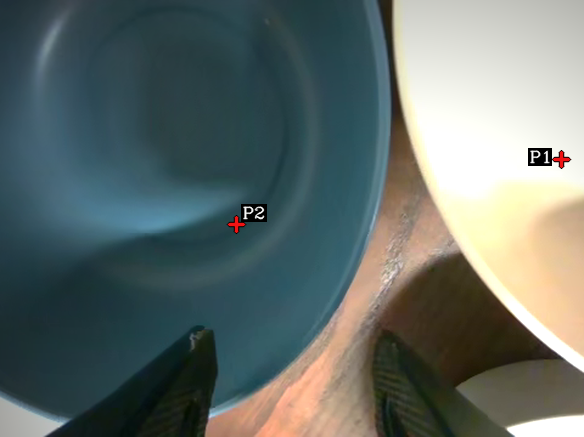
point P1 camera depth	5.0 inches
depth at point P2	6.0 inches
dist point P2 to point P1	4.5 inches
